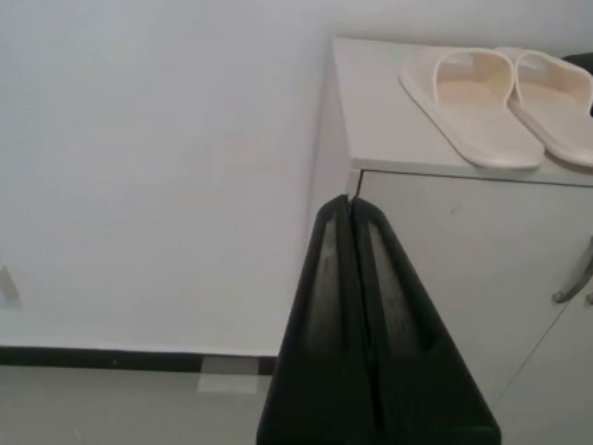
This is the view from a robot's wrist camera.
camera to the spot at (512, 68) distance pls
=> The camera is 46.3 centimetres from the spot at (512, 68).
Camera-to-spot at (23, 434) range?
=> Depth: 97.6 centimetres.
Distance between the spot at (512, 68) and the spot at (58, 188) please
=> My estimate is 70.5 centimetres.
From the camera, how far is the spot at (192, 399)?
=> Looks like 105.9 centimetres.
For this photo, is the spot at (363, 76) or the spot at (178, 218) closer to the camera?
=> The spot at (363, 76).
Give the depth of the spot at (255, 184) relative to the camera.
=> It's roughly 77.7 centimetres from the lens.
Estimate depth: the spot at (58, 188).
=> 77.7 centimetres, roughly.
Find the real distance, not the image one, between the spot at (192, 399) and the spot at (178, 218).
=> About 48.4 centimetres apart.
